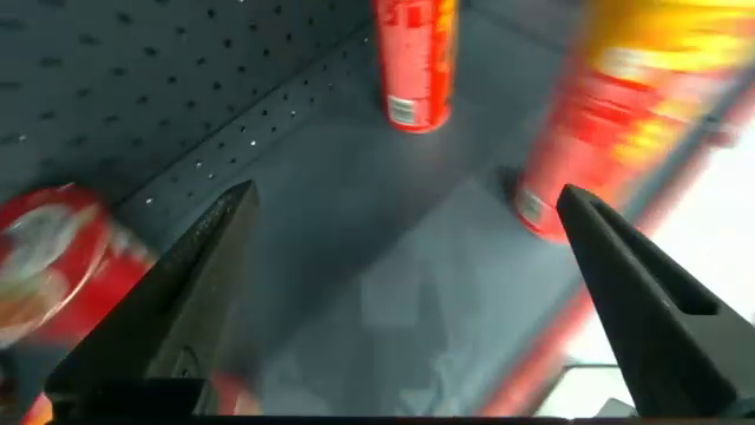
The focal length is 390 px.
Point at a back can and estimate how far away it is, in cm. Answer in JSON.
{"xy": [415, 59], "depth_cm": 28.4}
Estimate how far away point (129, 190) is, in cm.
29.8
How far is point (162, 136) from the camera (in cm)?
29.2
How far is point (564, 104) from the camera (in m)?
0.212
